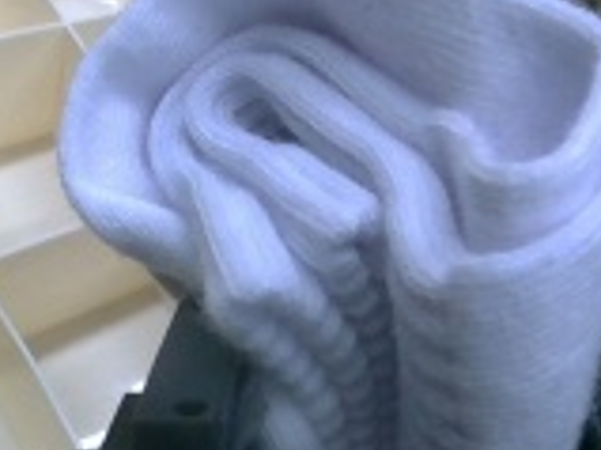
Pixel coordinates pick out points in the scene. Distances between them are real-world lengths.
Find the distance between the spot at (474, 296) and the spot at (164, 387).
3.1cm
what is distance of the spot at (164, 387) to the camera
That's 7.8cm.
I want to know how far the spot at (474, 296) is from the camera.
It's about 6.7cm away.
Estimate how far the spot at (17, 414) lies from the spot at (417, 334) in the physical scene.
It's about 15.9cm.
